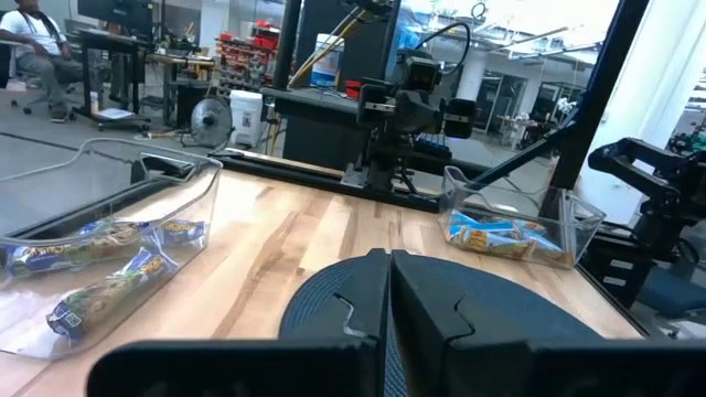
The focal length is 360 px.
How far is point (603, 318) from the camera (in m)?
0.60
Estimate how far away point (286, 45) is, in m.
1.31
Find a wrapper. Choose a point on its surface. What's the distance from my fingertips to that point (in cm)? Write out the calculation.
Where the fingertips would meet: pixel (389, 264), depth ~ 11.0 cm
Wrapper: pixel (86, 307), depth ~ 34.7 cm
Ahead = object depth - fingertip depth = 34.7 - 11.0 = 23.7 cm
Right of the fingertips ~ -27.5 cm
Down from the fingertips ~ 8.4 cm
Total distance = sqrt(ahead**2 + right**2 + down**2) = sqrt(23.7**2 + (-27.5)**2 + 8.4**2) = 37.3 cm
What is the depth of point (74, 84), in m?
3.85
